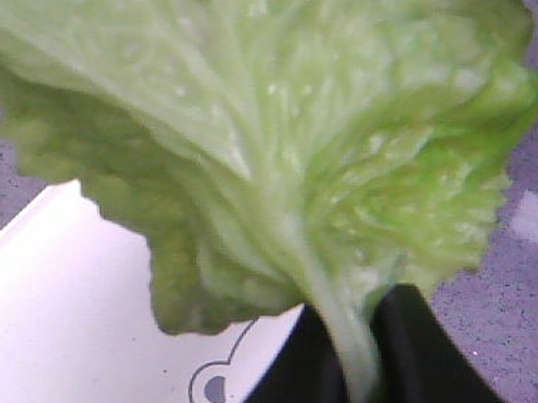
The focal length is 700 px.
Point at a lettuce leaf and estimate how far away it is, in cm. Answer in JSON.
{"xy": [262, 42], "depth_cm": 10.5}
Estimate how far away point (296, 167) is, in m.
0.105
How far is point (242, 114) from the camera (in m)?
0.102
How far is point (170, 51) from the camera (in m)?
0.101
